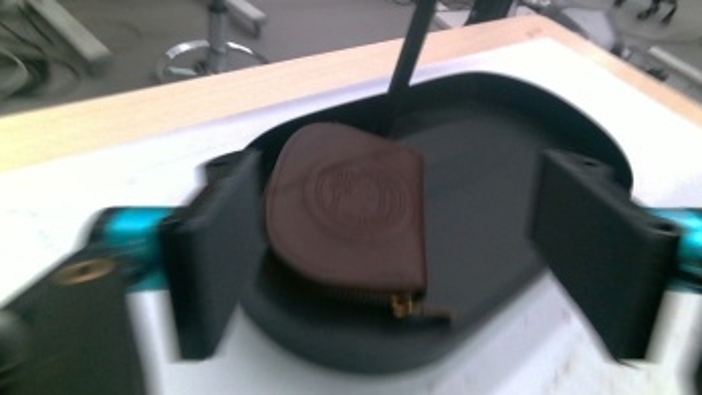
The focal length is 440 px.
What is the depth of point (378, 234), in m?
0.218
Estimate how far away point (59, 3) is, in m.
1.486
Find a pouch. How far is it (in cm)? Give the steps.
Pixel: (349, 206)
Edges: (269, 184), (424, 238)
Apparent span = √((424 - 269)² + (238 - 184)²) = 164 px
Actual span ≈ 8.3 cm
Distance from the camera = focal length × actual span / apparent span = 440 × 8.3 / 164 = 22.3 cm
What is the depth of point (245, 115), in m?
0.306
